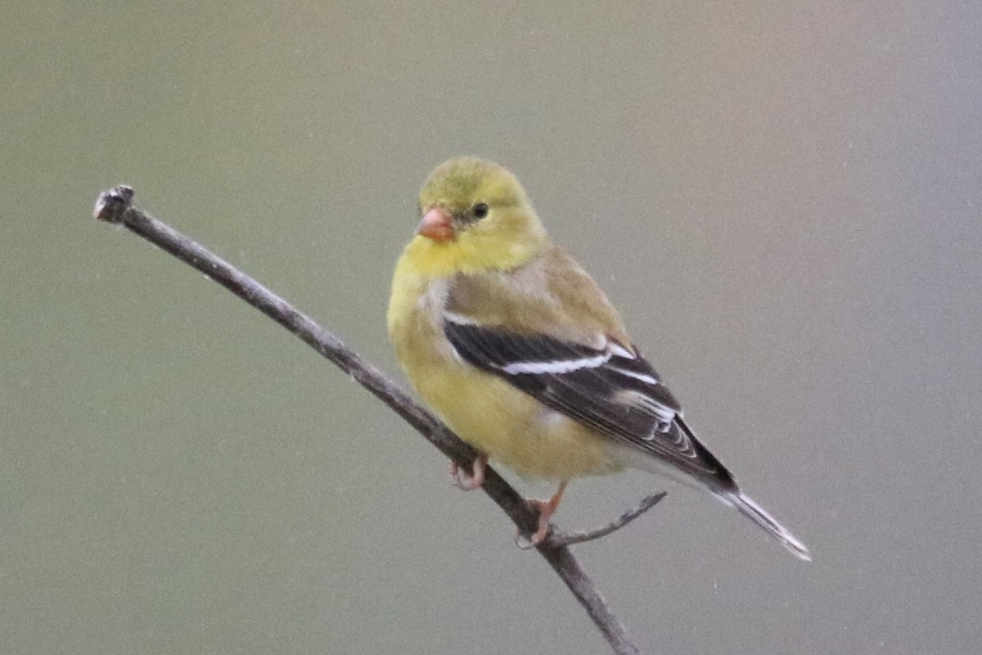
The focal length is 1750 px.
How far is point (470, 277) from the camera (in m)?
0.414
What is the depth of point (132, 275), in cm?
51.1
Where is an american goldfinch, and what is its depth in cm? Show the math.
Pixel: (532, 351)
Edge pixels: (421, 192), (800, 557)
Apparent size = √((800 − 421)² + (557 − 192)²) = 526 px
Real size ≈ 12.2 cm
Depth = focal length × real size / apparent size = 1750 × 12.2 / 526 = 40.6 cm
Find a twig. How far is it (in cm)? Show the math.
Pixel: (609, 526)
Edge pixels: (550, 545), (667, 494)
Apparent size = √((667 − 550)² + (545 − 494)²) = 128 px
Real size ≈ 2.5 cm
Depth = focal length × real size / apparent size = 1750 × 2.5 / 128 = 34.2 cm
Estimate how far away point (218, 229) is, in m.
0.501
